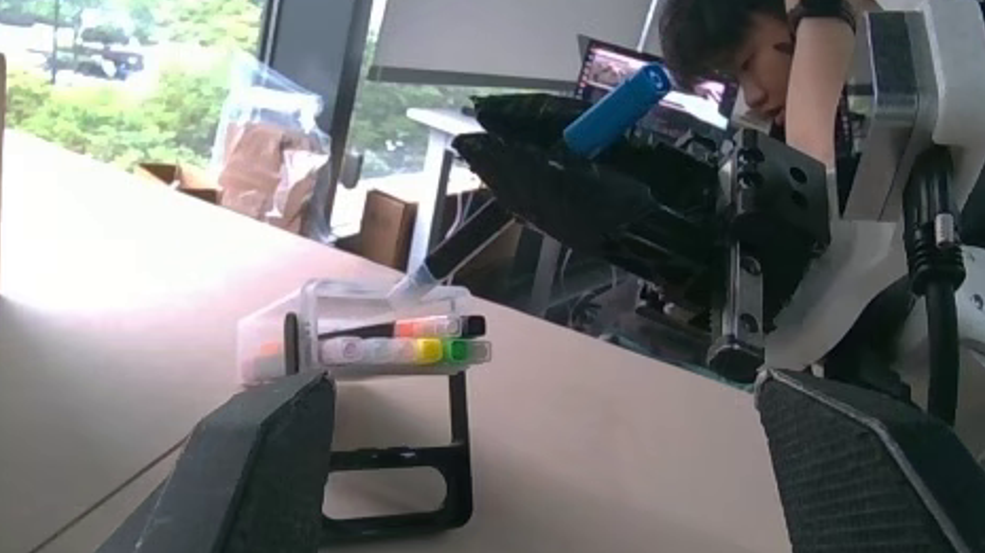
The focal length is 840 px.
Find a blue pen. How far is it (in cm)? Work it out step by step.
Pixel: (617, 113)
Edge pixels: (572, 149), (668, 72)
Span in pixels = √((668 − 572)² + (149 − 72)²) = 123 px
True span ≈ 3.3 cm
Depth = focal length × true span / span in pixels = 840 × 3.3 / 123 = 22.5 cm
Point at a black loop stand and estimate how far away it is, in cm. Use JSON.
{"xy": [452, 458], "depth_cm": 37.6}
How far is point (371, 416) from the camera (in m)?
0.443
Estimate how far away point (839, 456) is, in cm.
8.3
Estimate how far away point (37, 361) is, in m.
0.408
